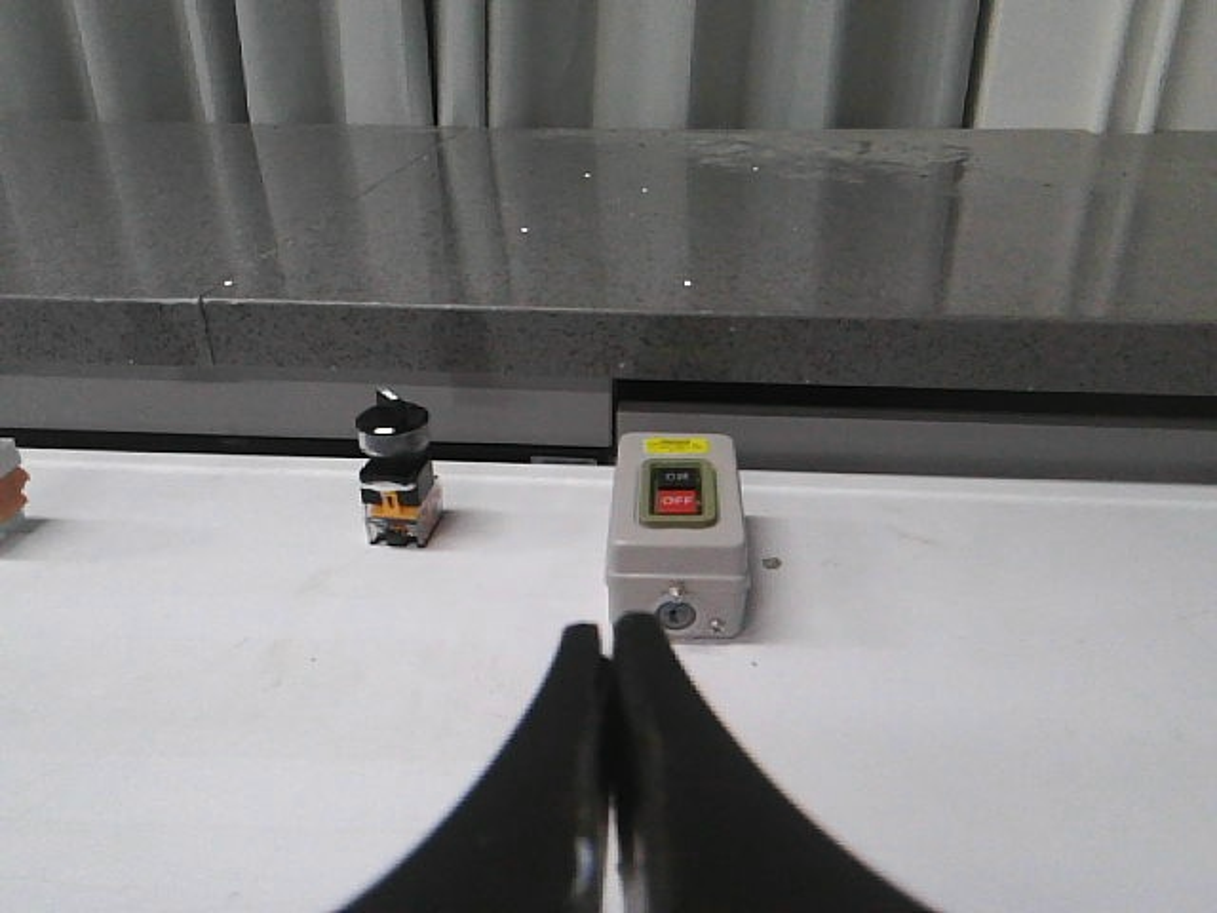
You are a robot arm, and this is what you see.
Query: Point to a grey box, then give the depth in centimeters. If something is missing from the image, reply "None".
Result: (681, 535), 38.2 centimeters
